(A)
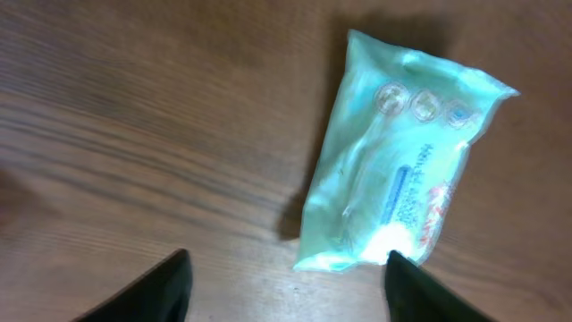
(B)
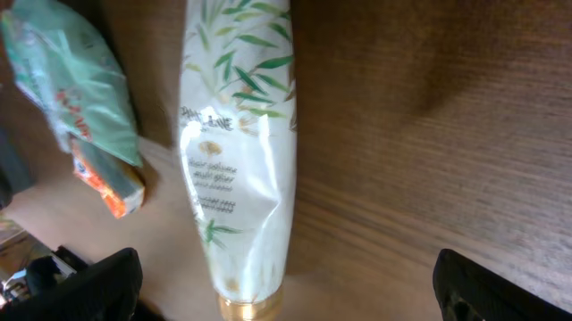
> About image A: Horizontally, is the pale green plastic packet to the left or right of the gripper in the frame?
Right.
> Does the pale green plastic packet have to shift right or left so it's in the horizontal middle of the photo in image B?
Right.
